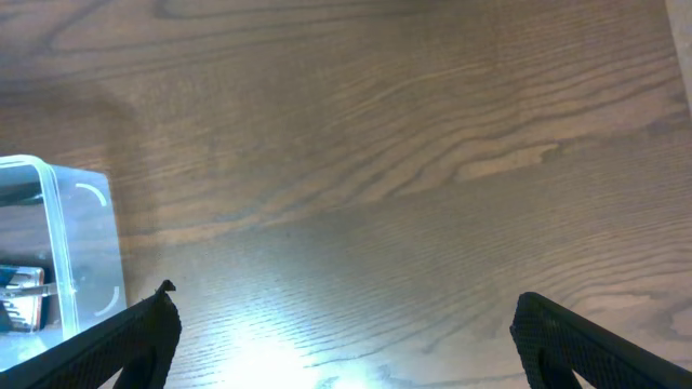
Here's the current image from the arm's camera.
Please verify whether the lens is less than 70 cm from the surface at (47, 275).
Yes.
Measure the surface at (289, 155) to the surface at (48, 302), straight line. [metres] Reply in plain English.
Straight-line distance, the surface at (289, 155) to the surface at (48, 302): 0.308 m.
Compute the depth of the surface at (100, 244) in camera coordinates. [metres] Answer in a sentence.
Seen from the camera, the surface at (100, 244) lies at a depth of 0.375 m.
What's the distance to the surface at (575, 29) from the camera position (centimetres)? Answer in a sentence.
Relative to the camera, the surface at (575, 29) sits at a depth of 38.8 cm.
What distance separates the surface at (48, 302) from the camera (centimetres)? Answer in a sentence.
The surface at (48, 302) is at a depth of 37.9 cm.
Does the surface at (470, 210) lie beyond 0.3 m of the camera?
Yes.
